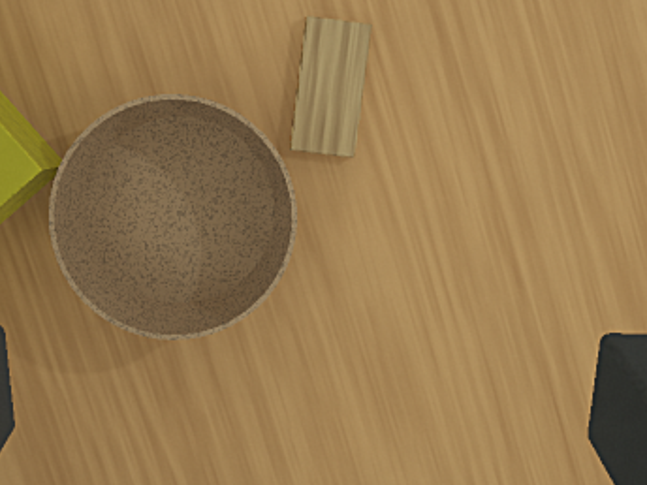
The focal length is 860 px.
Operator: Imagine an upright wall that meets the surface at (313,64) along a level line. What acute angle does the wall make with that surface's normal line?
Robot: 1 degree
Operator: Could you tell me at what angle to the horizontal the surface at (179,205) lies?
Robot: 0 degrees
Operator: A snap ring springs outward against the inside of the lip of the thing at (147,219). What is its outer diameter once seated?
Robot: 11.3 centimetres
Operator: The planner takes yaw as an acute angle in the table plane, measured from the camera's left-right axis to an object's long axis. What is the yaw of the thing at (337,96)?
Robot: 83 degrees
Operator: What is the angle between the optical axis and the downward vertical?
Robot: 9 degrees
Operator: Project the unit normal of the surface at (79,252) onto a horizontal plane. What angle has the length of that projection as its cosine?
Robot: 10 degrees
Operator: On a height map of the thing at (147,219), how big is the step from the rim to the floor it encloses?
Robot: 4.6 centimetres
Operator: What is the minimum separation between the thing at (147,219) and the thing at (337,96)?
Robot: 1.2 centimetres
